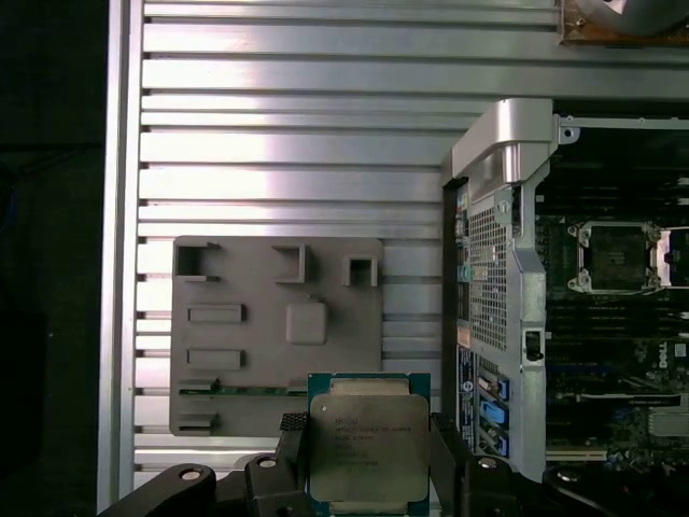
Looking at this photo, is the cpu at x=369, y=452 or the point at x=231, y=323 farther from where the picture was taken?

point at x=231, y=323

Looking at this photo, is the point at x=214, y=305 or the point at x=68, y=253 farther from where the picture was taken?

point at x=68, y=253

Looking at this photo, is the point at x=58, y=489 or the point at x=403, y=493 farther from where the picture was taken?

point at x=58, y=489

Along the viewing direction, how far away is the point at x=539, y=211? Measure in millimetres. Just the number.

434

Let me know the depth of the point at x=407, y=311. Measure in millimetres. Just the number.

453

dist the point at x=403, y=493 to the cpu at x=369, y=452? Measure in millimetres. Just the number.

19

